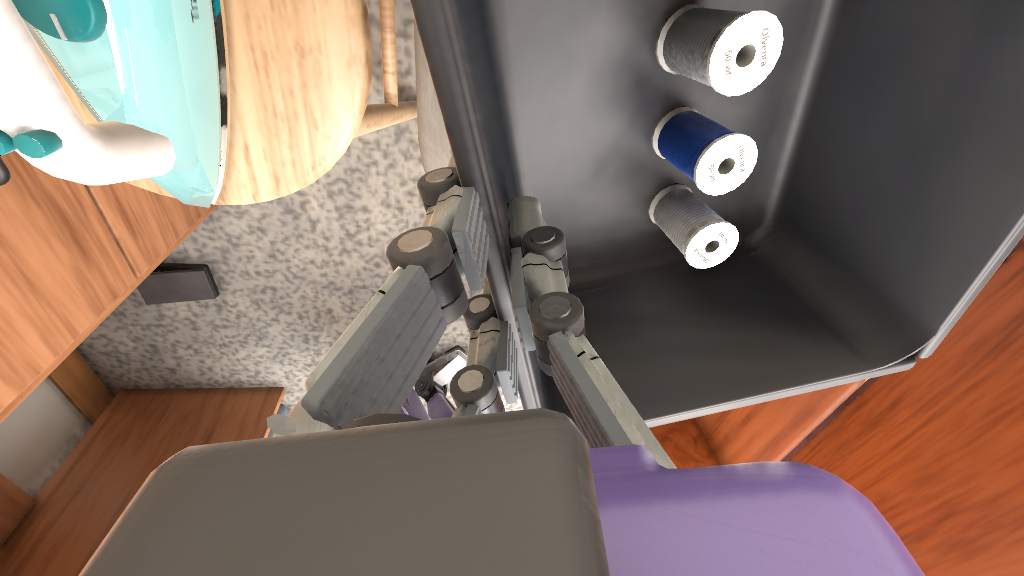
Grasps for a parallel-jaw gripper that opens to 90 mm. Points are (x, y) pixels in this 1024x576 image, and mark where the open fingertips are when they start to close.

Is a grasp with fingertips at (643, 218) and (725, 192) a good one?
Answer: Yes

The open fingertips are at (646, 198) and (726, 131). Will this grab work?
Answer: No

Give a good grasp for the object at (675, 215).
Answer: [[652, 247], [721, 186]]

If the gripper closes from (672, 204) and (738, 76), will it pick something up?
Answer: No

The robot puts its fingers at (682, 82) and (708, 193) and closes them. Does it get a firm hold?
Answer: No

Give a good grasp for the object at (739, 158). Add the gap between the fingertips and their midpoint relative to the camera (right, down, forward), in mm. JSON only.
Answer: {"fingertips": [[661, 185], [730, 97]], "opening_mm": 50, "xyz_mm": [95, -75, 203]}

